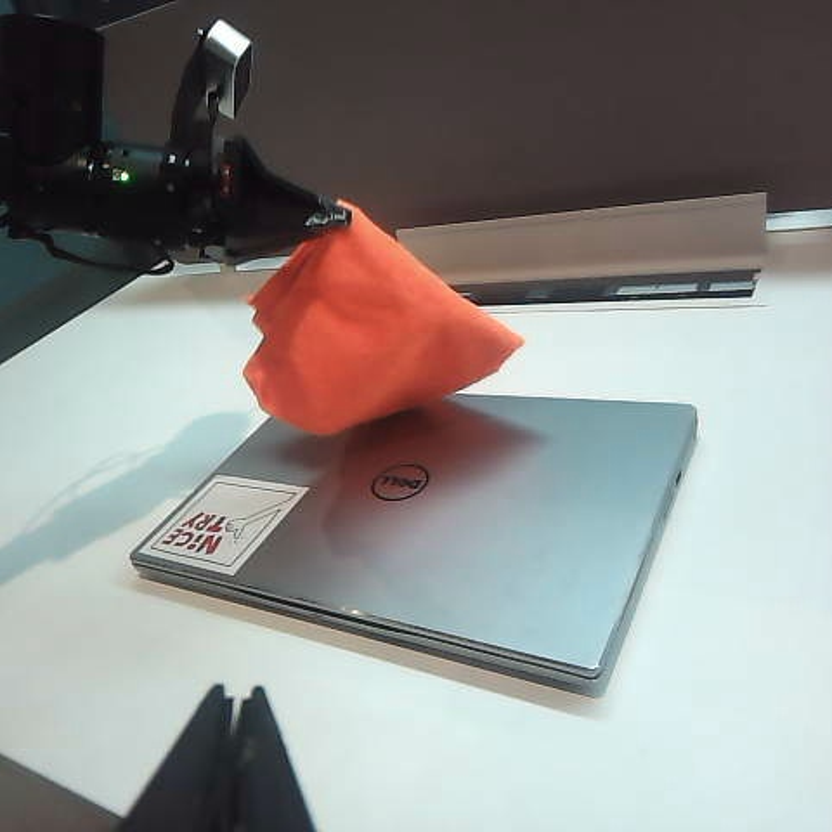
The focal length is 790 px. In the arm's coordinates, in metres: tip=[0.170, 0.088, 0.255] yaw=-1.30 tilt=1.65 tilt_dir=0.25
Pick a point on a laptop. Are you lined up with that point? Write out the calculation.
Laptop: pixel (510, 520)
Where the gripper would land if lowered vertically: below the picture
Gap right in the picture ≈ 0.064 m
Gap up in the picture ≈ 0.320 m
Picture right, in the arm's axes = (cos(yaw), sin(yaw)) = (cos(-1.30), sin(-1.30)) = (0.267, -0.964)
Picture up, in the arm's axes = (-sin(yaw), cos(yaw)) = (0.964, 0.267)
Move = gap right × picture right + gap up × picture up = 0.064 × (0.267, -0.964) + 0.320 × (0.964, 0.267) = (0.326, 0.024) m
New position = tip + move = (0.170, 0.088) + (0.326, 0.024) = (0.496, 0.112) m
Distance to move = √(0.326² + 0.024²) = 0.327 m
Lined up (within 0.02 m)? 0.327 ≥ 0.02, so no
